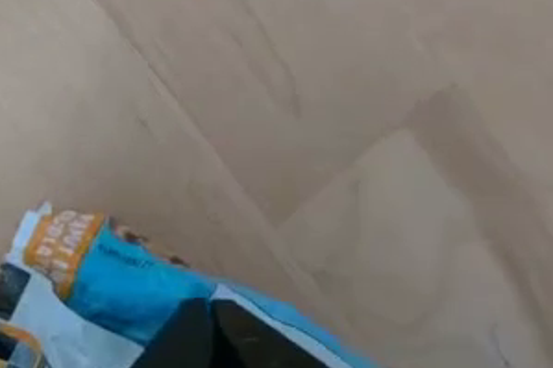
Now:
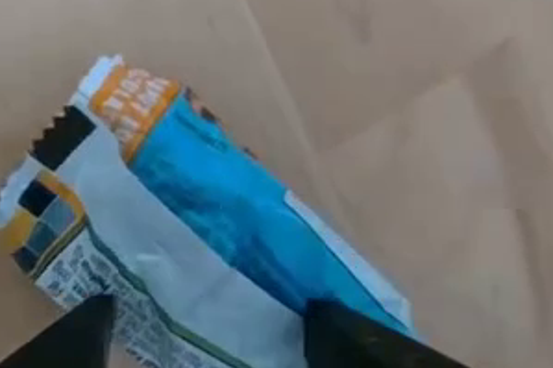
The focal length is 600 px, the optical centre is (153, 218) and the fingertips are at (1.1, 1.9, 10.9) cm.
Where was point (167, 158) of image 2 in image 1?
[98, 288]
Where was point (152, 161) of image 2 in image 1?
[85, 295]
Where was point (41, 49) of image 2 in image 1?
out of view
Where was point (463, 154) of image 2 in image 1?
[423, 198]
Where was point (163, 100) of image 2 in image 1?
[88, 236]
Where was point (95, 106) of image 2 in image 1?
[29, 257]
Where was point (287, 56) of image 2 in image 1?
[225, 143]
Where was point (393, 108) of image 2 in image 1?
[339, 168]
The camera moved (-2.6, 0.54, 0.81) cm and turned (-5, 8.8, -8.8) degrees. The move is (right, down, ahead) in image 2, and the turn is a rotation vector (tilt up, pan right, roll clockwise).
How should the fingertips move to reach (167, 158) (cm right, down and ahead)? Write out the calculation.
Match in image 1: (98, 288)
Lens distortion: small
Without the rotation = (98, 288) rotated by (5, -8.8, 8.8) degrees = (-2, 220)
Parallax in x = -2 - 167 = -169 px
Pixels from centre = -2 - 153 = -155 px
Depth = (focal length * move right - pixels from centre * move ahead) / parallax = (600 * (-2.6) - (-155) * 0.81) / (-169) = (-1560 - (-125.55)) / (-169) = -1434.45 / (-169) = 8.5 cm
Right of the camera = (x - centre x) * depth / focal length = (167 - 153) * 8.5 / 600 = 0.2 cm
Down from the camera = (y - centre y) * depth / focal length = (158 - 218) * 8.5 / 600 = -0.8 cm
Offset = (right, down, depth) - fingertips = (0.2, -0.8, 8.5) - (1.1, 1.9, 10.9) = (-0.9, -2.7, -2.4) cm
Between the fingers? no
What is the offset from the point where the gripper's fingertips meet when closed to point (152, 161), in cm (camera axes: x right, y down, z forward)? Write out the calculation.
Match in image 1: (85, 295)
Lens distortion: small
Without the rotation = (85, 295) rotated by (5, -8.8, 8.8) degrees = (-17, 225)
Parallax in x = -17 - 152 = -169 px
Pixels from centre = -17 - 153 = -170 px
Depth = (focal length * move right - pixels from centre * move ahead) / parallax = (600 * (-2.6) - (-170) * 0.81) / (-169) = (-1560 - (-137.7)) / (-169) = -1422.3 / (-169) = 8.4 cm
Right of the camera = (x - centre x) * depth / focal length = (152 - 153) * 8.4 / 600 = 0.0 cm
Down from the camera = (y - centre y) * depth / focal length = (161 - 218) * 8.4 / 600 = -0.8 cm
Offset = (right, down, depth) - fingertips = (0.0, -0.8, 8.4) - (1.1, 1.9, 10.9) = (-1.1, -2.7, -2.5) cm
Between the fingers? no
